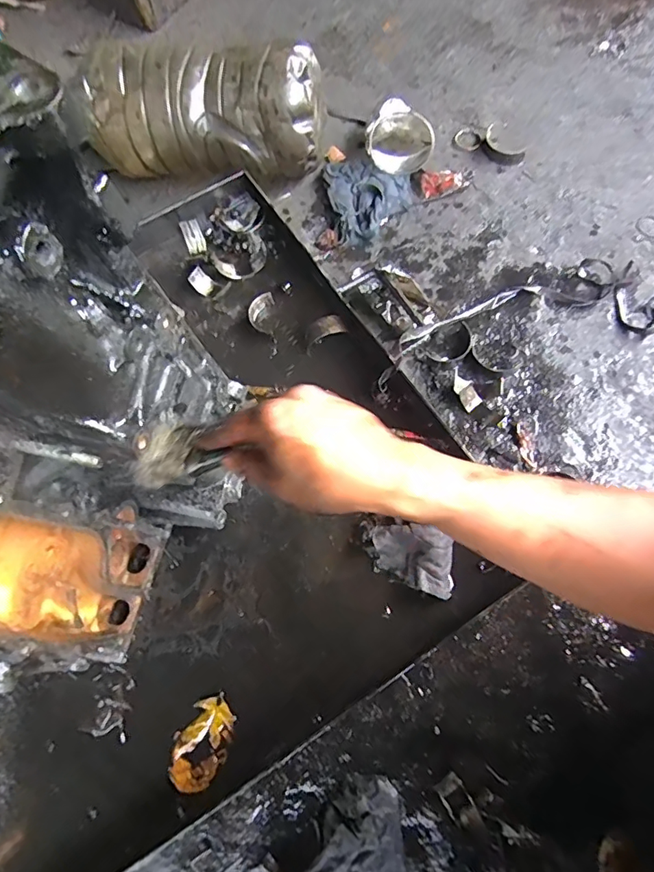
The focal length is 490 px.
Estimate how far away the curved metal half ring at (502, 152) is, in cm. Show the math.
Edges: (482, 130), (520, 163)
Real size ≈ 7.8 cm
Size in the image = √((520 − 482)² + (163 − 130)²) = 50 px
Depth = focal length × real size ÷ size in the image = 490 × 7.8 ÷ 50 = 76.4 cm
